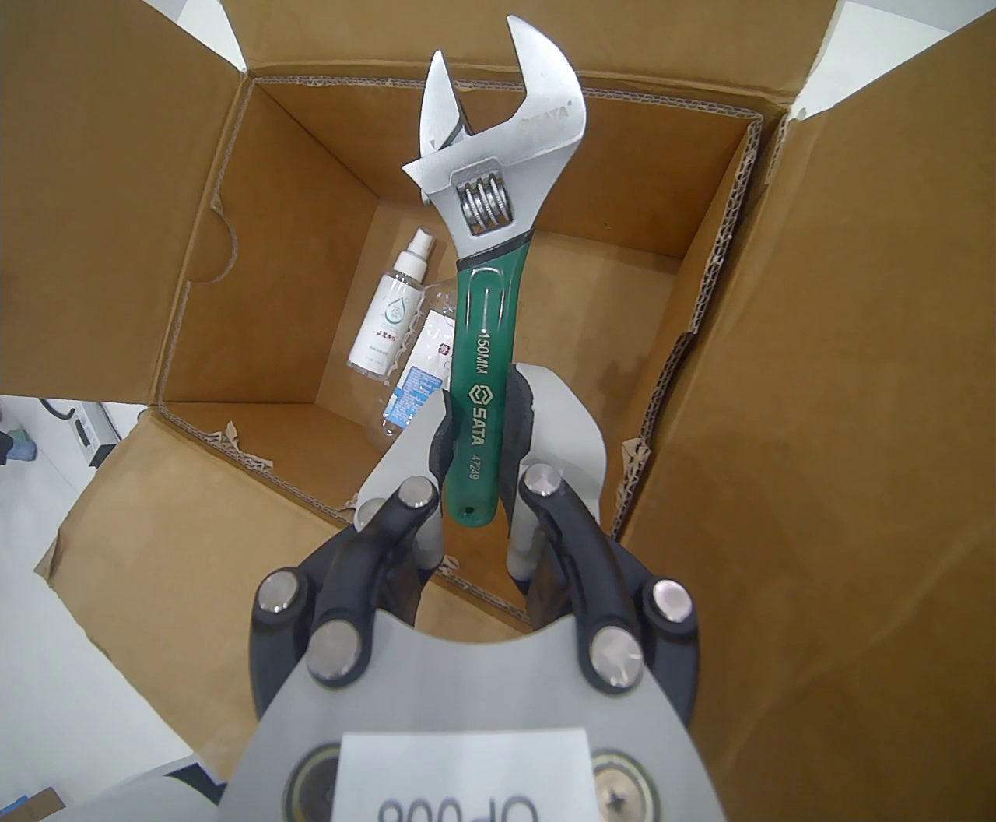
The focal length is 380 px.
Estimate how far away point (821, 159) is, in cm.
11.1
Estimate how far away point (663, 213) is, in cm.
22.7
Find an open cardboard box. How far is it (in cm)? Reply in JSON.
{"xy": [131, 194], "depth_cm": 20.1}
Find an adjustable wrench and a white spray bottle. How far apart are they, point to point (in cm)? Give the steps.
Adjustable wrench: pixel (486, 258), depth ≈ 10.7 cm
White spray bottle: pixel (388, 312), depth ≈ 32.0 cm
Gap across the image ≈ 8.7 cm
Depth gap = 32.0 - 10.7 = 21.3 cm
Straight-line distance = √(gap across the image² + depth gap²) = √(8.7² + 21.3²) = 23.0 cm
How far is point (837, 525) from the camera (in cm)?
8.2
